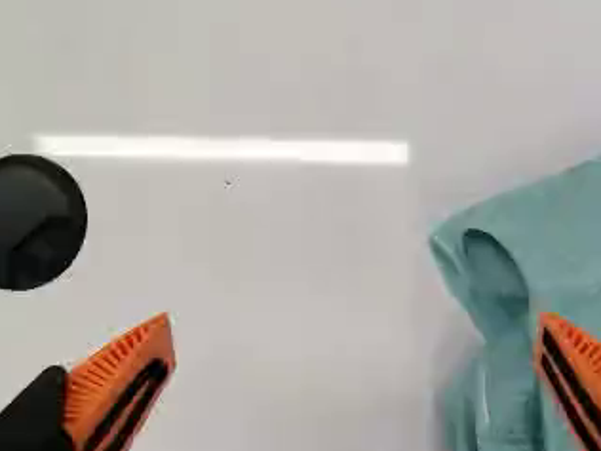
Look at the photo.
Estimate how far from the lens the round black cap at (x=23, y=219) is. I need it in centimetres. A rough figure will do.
32
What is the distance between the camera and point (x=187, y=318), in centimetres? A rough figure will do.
31
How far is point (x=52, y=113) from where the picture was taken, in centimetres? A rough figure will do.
33
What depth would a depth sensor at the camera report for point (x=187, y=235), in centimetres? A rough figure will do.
31
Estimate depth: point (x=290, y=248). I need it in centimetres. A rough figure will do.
30
